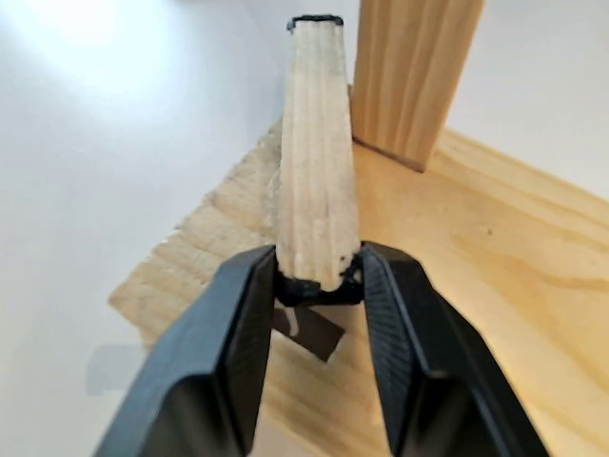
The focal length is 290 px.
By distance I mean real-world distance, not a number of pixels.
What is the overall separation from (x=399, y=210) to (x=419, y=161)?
0.024m

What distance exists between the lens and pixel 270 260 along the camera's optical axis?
0.280 feet

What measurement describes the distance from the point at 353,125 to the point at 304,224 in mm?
56

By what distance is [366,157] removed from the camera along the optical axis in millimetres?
126

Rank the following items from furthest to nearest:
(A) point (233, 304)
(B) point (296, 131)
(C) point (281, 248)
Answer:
(B) point (296, 131) > (C) point (281, 248) > (A) point (233, 304)

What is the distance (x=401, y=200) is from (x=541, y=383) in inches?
3.03

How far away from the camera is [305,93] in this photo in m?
0.125

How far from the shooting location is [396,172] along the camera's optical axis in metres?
0.124

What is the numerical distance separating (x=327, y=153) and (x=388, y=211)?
3.3 cm

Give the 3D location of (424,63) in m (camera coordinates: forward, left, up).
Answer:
(0.094, -0.037, 0.058)

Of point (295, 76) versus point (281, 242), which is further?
point (295, 76)

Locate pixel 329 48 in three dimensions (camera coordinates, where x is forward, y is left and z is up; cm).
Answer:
(13.7, -0.9, 9.1)

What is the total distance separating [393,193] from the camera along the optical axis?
119 mm

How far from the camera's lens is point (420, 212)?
11.6 cm

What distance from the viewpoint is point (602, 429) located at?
0.087 meters

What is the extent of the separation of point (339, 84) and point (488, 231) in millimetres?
88

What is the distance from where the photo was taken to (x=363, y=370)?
9.3 centimetres

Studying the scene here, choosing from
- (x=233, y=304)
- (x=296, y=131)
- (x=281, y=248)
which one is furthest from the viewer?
(x=296, y=131)

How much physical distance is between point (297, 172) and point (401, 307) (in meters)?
0.065

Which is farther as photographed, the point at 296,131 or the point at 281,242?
the point at 296,131

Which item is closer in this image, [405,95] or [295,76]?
[405,95]

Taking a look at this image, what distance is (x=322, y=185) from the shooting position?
0.104 meters

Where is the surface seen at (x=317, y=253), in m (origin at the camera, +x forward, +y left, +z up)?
(0.090, -0.002, -0.004)
